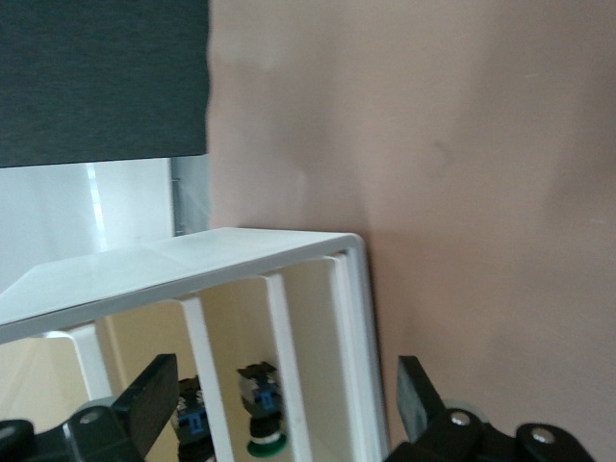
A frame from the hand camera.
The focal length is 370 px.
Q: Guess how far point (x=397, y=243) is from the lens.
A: From the lens, point (x=397, y=243) is about 30.9 centimetres away.
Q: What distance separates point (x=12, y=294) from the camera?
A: The z-distance from the camera to point (x=12, y=294) is 30.3 centimetres.
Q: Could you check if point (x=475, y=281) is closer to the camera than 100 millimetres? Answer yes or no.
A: no
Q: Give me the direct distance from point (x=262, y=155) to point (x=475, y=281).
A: A string stretched from point (x=262, y=155) to point (x=475, y=281) would measure 33.3 centimetres.
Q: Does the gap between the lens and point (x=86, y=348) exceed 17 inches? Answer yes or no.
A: no
